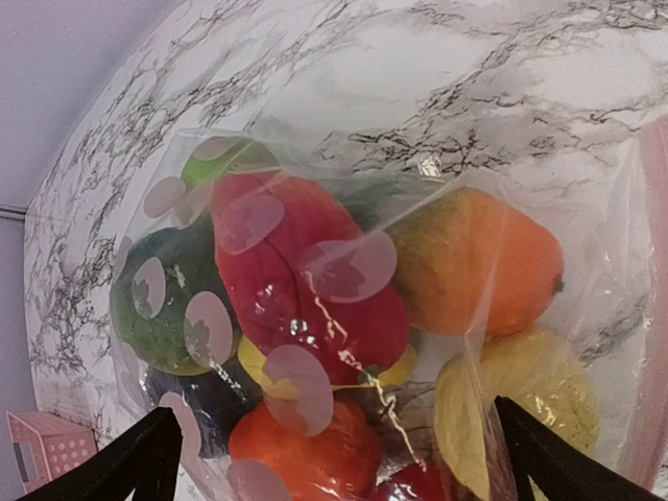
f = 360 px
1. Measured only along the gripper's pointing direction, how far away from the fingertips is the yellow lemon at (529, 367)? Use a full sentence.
Ignoring sideways offset, the yellow lemon at (529, 367) is ahead of the fingertips along the gripper's pointing direction by 2.5 centimeters.
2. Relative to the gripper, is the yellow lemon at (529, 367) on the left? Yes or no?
No.
